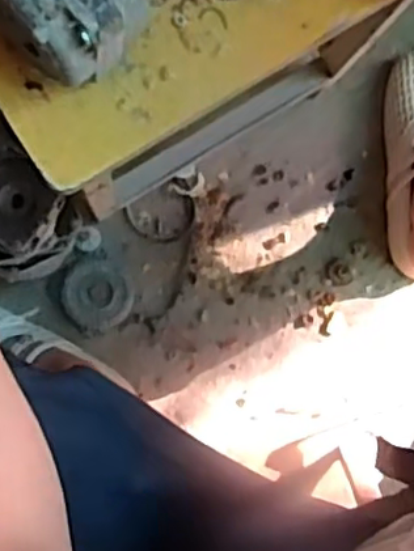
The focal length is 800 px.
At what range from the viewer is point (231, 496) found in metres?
0.526

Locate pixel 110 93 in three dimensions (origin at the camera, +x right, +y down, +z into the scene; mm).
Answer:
(-56, -107, 498)

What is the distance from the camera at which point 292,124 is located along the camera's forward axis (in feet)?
3.107

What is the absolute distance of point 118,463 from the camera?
47.9 centimetres

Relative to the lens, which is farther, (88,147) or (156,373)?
(156,373)

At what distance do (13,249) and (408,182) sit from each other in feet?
1.411

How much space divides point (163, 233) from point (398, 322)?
0.956ft

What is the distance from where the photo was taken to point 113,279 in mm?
904

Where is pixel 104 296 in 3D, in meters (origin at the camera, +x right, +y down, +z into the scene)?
(-0.114, 0.025, 0.903)

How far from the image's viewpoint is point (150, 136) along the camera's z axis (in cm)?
49.9

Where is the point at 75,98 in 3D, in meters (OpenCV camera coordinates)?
(-0.077, -0.103, 0.497)

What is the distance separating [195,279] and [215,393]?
5.29 inches

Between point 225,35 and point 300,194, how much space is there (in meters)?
0.453

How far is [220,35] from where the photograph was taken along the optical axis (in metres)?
0.504

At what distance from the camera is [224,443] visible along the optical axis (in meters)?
0.929

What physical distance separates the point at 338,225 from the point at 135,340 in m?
0.271

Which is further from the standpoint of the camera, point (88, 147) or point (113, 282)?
point (113, 282)

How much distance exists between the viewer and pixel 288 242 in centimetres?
94.2

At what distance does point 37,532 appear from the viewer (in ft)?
1.249

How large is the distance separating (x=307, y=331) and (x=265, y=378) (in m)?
0.074
